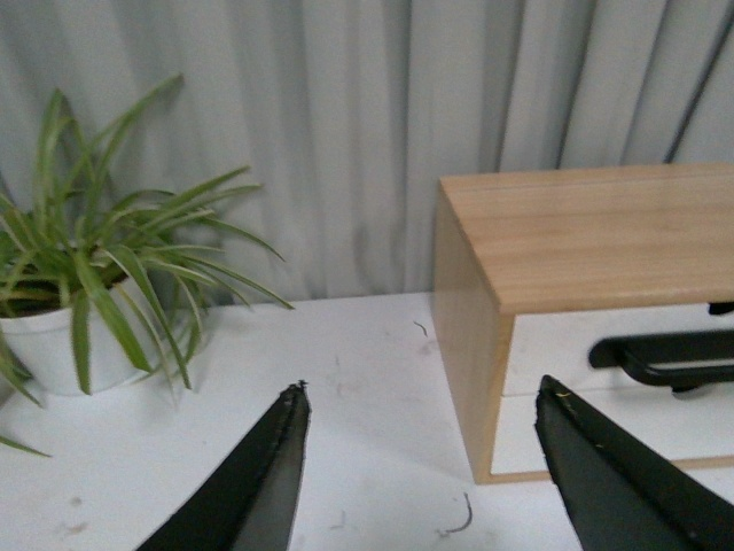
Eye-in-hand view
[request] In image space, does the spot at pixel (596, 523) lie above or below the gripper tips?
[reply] Below.
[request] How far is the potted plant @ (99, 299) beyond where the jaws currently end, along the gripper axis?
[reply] Approximately 0.306 metres.
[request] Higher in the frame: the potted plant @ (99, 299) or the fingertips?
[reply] The potted plant @ (99, 299).
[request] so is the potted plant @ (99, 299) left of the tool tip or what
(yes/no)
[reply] Yes.
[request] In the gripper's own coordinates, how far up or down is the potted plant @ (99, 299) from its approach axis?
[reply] 0.171 metres down.
